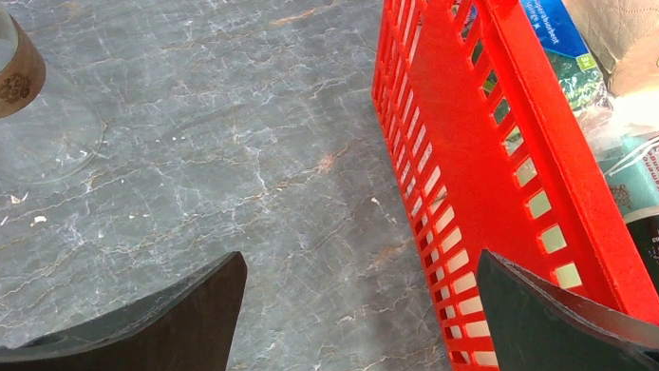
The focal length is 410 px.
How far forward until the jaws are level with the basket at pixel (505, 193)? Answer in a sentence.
In the gripper's forward direction, the gap from the tips to the basket at pixel (505, 193) measures 0.045 m.
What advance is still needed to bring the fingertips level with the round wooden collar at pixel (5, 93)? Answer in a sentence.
The fingertips would draw level with the round wooden collar at pixel (5, 93) after a forward move of 0.135 m.
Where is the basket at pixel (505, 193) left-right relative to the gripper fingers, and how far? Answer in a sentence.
In the left-right direction, the basket at pixel (505, 193) is displaced from the claw by 0.067 m right.
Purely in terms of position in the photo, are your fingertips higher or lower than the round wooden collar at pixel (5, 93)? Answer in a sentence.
The fingertips are lower in the photo.
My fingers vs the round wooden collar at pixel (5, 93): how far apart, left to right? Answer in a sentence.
Relative to the jaws, the side-to-side position of the round wooden collar at pixel (5, 93) is 0.217 m left.
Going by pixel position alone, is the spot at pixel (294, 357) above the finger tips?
No.
